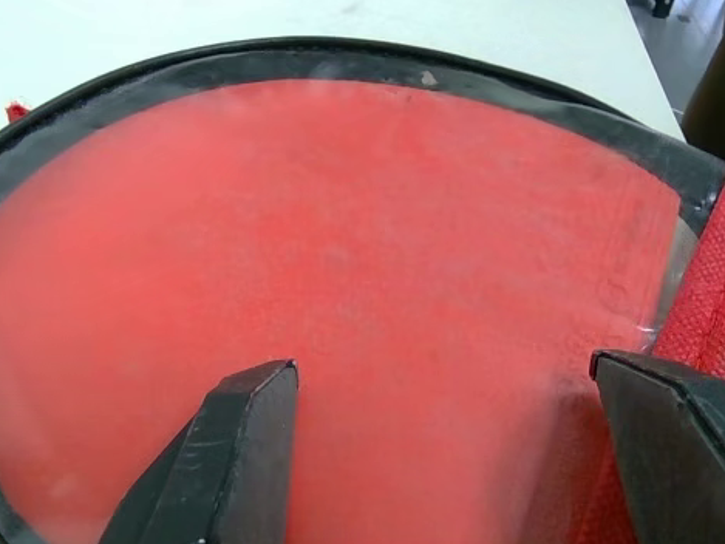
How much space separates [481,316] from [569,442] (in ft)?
0.105

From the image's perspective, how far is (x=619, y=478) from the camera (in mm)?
99

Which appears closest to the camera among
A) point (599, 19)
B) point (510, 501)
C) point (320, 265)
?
point (510, 501)

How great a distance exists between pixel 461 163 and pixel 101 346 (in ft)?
0.326

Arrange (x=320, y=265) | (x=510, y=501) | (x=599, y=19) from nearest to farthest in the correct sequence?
(x=510, y=501)
(x=320, y=265)
(x=599, y=19)

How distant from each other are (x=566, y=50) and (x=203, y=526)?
242 millimetres

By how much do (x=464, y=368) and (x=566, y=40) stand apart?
0.190 metres

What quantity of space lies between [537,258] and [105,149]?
11.2cm

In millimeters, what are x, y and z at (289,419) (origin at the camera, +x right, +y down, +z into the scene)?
(-11, 23, 96)

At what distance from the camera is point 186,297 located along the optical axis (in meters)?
0.126

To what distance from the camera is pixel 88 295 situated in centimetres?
12.4

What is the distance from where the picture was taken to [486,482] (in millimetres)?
99

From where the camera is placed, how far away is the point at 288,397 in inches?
3.79

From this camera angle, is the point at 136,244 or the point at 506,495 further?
the point at 136,244

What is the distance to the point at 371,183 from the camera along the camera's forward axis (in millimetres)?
157

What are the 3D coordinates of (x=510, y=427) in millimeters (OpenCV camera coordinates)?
(27, 28, 107)

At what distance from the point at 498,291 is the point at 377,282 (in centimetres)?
2.6

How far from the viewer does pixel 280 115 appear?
0.575 ft

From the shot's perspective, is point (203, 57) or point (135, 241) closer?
point (135, 241)

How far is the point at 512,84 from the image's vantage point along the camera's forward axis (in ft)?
0.621

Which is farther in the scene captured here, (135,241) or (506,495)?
(135,241)

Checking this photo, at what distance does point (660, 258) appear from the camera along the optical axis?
13.8 centimetres

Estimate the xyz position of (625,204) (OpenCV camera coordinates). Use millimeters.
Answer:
(66, -17, 151)
